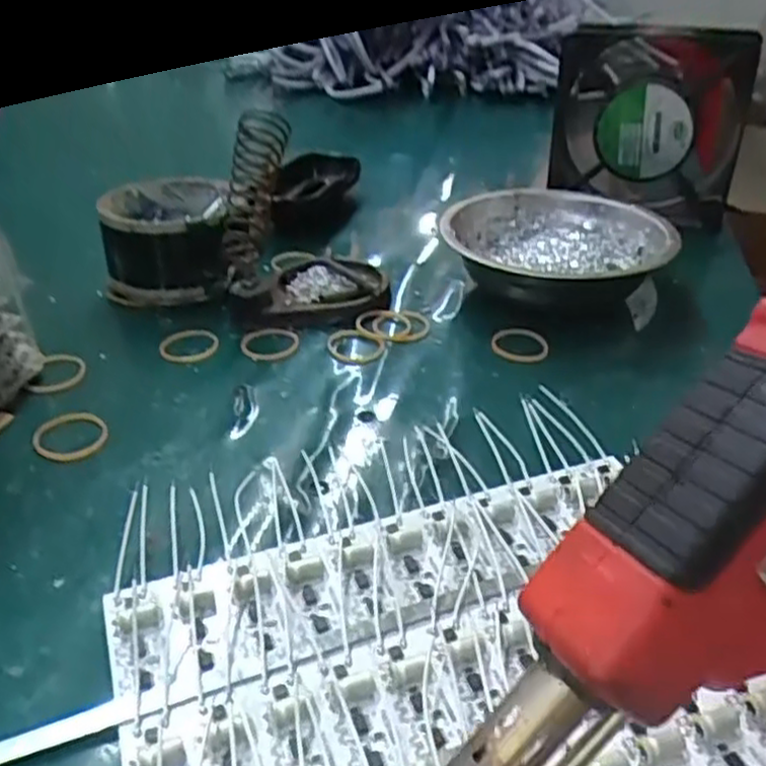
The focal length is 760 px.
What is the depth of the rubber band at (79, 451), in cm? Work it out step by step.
Edges: (33, 449), (107, 425)
True size ≈ 3.3 cm
Size in pixels = sqrt((107 - 33)^2 + (449 - 425)^2) = 78 px
Distance = focal length * true size / size in pixels = 760 * 3.3 / 78 = 32.2 cm
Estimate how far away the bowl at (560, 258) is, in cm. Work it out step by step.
Edges: (439, 222), (681, 249)
True size ≈ 13.9 cm
Size in pixels = sqrt((681 - 439)^2 + (249 - 222)^2) = 244 px
Distance = focal length * true size / size in pixels = 760 * 13.9 / 244 = 43.3 cm
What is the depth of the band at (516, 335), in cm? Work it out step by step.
Edges: (490, 342), (549, 350)
True size ≈ 3.0 cm
Size in pixels = sqrt((549 - 490)^2 + (350 - 342)^2) = 60 px
Distance = focal length * true size / size in pixels = 760 * 3.0 / 60 = 38.0 cm
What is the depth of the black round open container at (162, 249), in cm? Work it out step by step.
Edges: (97, 212), (226, 212)
True size ≈ 7.7 cm
Size in pixels = 226 - 97 = 129 px
Distance = focal length * true size / size in pixels = 760 * 7.7 / 129 = 45.4 cm
